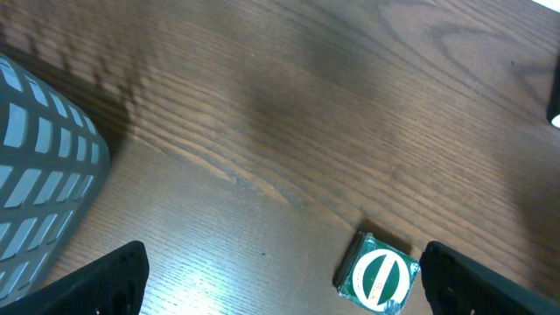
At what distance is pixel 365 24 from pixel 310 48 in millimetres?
74

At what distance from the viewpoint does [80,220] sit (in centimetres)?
27.2

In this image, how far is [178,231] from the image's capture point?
0.28 meters

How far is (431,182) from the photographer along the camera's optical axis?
312 mm

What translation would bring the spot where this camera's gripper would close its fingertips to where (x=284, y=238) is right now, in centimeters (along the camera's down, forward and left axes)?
(4.8, 19.3, -0.3)

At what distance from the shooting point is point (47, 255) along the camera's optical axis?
242 mm

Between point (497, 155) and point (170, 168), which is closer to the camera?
point (170, 168)

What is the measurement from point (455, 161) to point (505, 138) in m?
0.07

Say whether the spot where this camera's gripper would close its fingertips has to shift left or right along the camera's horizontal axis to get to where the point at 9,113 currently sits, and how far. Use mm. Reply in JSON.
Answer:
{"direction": "left", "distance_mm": 134}

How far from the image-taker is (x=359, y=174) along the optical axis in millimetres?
306

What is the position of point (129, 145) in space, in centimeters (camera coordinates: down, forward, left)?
(-1.2, 28.7, 15.5)

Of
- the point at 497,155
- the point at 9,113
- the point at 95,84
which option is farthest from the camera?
the point at 497,155

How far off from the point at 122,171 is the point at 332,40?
0.872 feet

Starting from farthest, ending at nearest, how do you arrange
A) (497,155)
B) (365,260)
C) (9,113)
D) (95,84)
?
(497,155) → (95,84) → (365,260) → (9,113)

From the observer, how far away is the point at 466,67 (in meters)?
0.34

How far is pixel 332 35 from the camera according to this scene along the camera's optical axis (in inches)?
12.83

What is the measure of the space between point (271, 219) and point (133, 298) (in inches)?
8.12

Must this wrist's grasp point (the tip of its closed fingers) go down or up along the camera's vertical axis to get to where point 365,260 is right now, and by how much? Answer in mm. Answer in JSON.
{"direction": "down", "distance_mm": 63}

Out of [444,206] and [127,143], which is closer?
[127,143]

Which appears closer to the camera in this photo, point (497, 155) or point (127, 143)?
point (127, 143)

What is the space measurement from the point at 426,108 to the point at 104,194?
14.02 inches

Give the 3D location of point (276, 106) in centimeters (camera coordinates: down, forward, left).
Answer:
(-5.6, 30.8, 0.6)

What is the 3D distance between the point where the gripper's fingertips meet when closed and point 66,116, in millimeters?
193

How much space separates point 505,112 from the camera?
0.33 meters

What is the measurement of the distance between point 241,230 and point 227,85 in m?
0.15

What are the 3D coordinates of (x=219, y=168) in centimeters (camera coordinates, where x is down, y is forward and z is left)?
(1.1, 29.2, 6.5)

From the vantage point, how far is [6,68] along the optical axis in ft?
0.51
